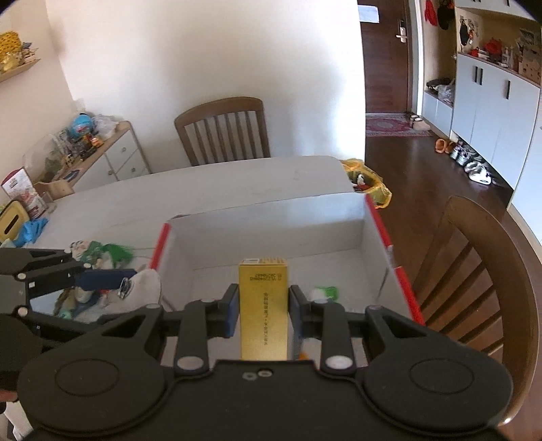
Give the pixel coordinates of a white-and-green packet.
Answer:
[324, 292]

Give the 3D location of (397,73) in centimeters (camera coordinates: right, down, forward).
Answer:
(148.0, -178.4, 215.7)

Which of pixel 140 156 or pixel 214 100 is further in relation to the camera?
pixel 140 156

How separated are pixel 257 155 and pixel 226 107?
30.2 cm

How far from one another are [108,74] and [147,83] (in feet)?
0.85

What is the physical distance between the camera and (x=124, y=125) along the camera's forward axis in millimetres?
1176

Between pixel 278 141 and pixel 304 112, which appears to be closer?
pixel 304 112

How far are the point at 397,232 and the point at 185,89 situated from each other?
1.41 meters

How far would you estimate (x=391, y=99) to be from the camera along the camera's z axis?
7.846ft

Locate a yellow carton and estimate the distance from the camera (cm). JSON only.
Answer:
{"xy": [263, 305], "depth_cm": 13.4}

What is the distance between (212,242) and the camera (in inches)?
14.11

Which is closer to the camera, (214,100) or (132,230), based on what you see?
(132,230)

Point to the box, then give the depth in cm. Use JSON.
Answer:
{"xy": [369, 234], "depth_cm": 30.4}

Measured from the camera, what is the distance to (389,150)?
2001 mm

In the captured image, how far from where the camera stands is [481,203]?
1353 millimetres

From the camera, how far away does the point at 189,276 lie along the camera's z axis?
376 millimetres

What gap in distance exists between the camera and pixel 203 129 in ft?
3.89

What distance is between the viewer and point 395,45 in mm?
1915

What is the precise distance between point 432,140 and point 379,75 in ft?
3.06

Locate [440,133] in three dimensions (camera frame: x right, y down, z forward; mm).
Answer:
(1796, -1012, 1999)
